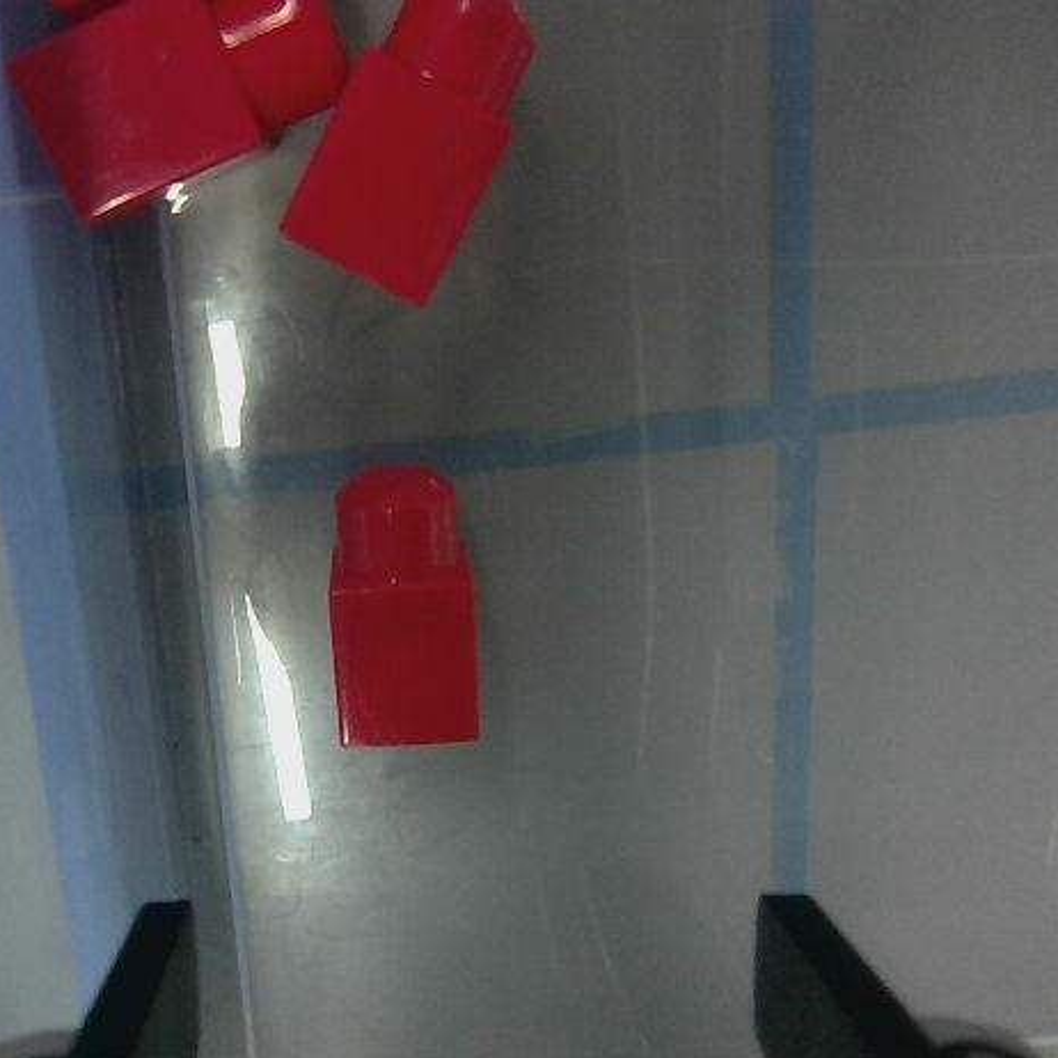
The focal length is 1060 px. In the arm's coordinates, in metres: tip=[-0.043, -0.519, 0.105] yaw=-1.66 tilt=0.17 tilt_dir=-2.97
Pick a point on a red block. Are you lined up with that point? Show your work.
Red block: at (406, 635)
Where the gripper would land: (433, 733)
Error right in the picture ≈ -0.006 m
Error up in the picture ≈ 0.022 m
Picture right, in the arm's axes = (cos(yaw), sin(yaw)) = (cos(-1.66), sin(-1.66)) = (-0.089, -0.996)
Picture up, in the arm's axes = (-sin(yaw), cos(yaw)) = (0.996, -0.089)
Move = error right · picture right + error up · picture up = -0.006 · (-0.089, -0.996) + 0.022 · (0.996, -0.089) = (0.022, 0.004) m
New position = tip + move = (-0.043, -0.519) + (0.022, 0.004) = (-0.021, -0.515) m
Distance to move = √(0.022² + 0.004²) = 0.022 m
Lined up (within 0.02 m)? 0.022 ≥ 0.02, so no
